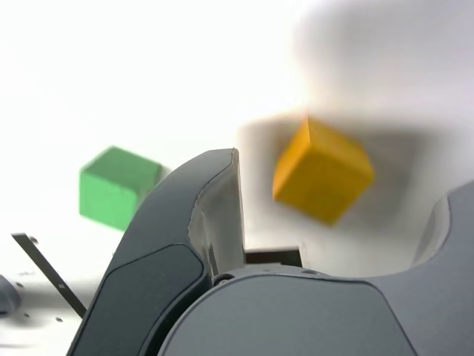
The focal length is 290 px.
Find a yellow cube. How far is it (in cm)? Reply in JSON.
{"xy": [323, 172], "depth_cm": 15.2}
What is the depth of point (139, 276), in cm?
6.8
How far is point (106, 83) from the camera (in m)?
0.191
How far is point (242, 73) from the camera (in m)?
0.172
